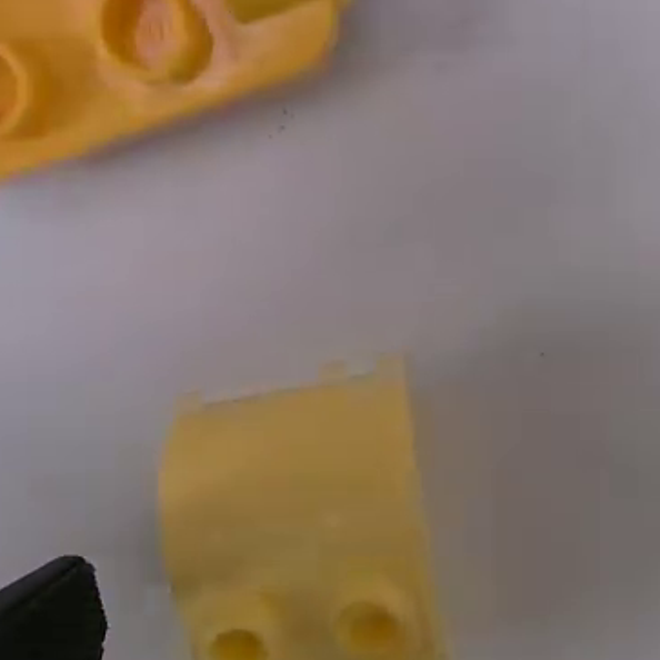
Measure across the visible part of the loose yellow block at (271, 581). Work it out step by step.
Physical span ≈ 3.1 cm
Edge pixels: (172, 597), (429, 556)
Span in pixels = sqrt((429 - 172)^2 + (597 - 556)^2) = 260 px
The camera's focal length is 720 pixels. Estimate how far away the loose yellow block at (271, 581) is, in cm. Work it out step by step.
Depth = focal length * physical span / span in pixels = 720 * 3.1 / 260 = 8.6 cm
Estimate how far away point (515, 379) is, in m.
0.100
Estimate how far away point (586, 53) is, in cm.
8.8
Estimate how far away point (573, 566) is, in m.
0.109
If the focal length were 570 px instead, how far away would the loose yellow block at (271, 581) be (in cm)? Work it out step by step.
Depth = focal length * physical span / span in pixels = 570 * 3.1 / 260 = 6.8 cm
